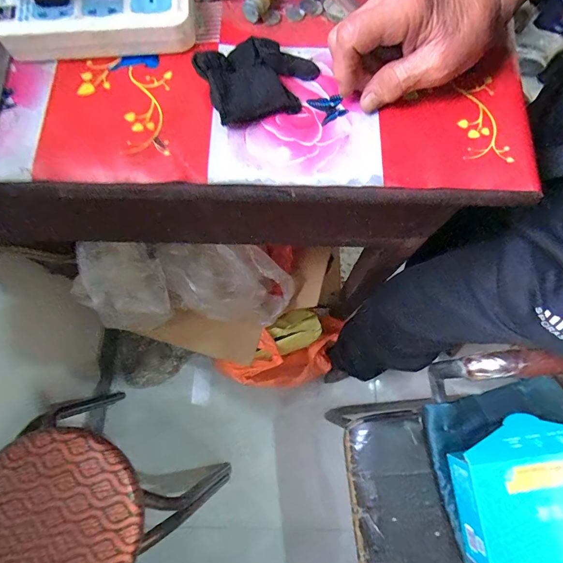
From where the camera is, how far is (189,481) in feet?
3.388

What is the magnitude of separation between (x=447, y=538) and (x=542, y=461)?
0.682 ft

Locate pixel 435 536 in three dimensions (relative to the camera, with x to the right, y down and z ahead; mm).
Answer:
(260, 432, 607)

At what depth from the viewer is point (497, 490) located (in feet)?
1.775

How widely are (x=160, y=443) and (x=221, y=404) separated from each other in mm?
196

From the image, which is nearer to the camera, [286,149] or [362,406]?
[286,149]

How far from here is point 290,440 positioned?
1.089 m

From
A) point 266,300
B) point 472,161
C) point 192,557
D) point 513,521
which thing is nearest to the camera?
point 472,161

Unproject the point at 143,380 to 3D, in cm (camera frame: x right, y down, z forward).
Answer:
(-39.4, 28.3, 104.7)

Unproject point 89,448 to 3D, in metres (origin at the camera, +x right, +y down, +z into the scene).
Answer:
(-0.322, 0.280, 0.617)

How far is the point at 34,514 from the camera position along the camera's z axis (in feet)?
1.918

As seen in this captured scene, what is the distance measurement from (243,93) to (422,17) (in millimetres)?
151

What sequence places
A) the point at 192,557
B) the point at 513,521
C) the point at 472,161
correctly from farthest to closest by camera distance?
1. the point at 192,557
2. the point at 513,521
3. the point at 472,161

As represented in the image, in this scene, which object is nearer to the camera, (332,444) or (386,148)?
(386,148)

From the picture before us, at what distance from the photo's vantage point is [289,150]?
31.6 centimetres

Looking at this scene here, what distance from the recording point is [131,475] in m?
0.615

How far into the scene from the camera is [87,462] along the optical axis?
1.988 feet

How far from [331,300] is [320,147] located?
621mm

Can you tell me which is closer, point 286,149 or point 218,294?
point 286,149

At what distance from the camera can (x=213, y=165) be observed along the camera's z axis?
0.306 m

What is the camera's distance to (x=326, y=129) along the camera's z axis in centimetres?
32.3

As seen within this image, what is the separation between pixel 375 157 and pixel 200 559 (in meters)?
1.098

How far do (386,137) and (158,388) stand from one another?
1006 mm
